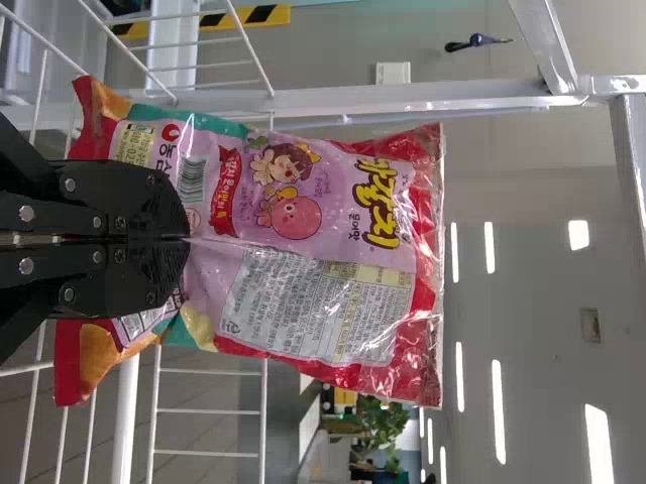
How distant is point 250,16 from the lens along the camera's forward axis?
1.491 m

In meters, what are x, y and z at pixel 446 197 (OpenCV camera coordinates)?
(0.479, -0.158, 1.526)

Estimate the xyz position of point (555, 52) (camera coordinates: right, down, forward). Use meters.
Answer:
(0.135, -0.107, 0.226)

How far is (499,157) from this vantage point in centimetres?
127.3

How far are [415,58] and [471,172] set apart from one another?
0.448 meters

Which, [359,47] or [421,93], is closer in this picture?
[421,93]

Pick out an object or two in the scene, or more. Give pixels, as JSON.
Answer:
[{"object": "snack bag", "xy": [323, 292]}]

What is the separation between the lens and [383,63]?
1.386m

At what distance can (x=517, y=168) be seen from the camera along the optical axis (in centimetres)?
126.5

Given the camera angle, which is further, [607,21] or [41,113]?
[607,21]

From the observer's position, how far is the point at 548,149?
125.2 centimetres

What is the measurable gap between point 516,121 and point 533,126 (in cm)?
5.5

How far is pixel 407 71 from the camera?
1.359 meters

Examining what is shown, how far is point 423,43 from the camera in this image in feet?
4.503

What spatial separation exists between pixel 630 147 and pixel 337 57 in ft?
4.282

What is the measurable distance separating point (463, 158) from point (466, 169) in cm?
3.8

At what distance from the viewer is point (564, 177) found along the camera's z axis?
1306mm
